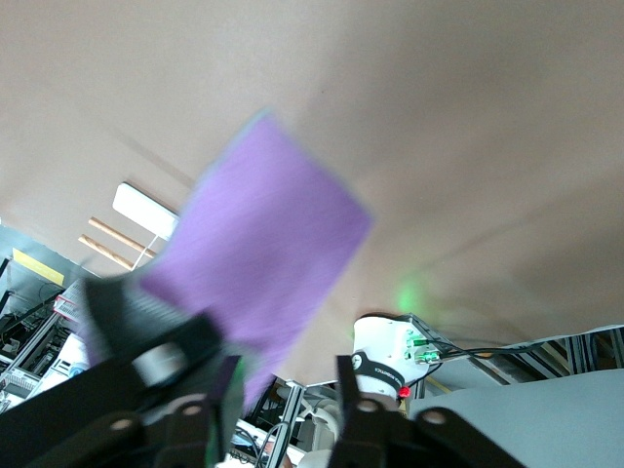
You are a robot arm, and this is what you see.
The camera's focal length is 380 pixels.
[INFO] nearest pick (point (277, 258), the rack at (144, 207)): point (277, 258)
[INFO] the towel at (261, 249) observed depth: 25.2 cm
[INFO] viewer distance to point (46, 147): 76.4 cm
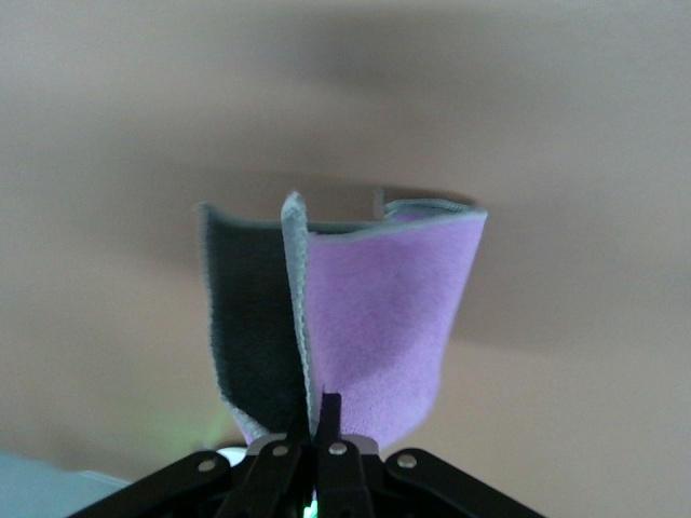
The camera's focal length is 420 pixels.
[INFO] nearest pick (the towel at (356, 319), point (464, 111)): the towel at (356, 319)
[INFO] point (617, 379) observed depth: 31.9 cm
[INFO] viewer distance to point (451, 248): 24.9 cm
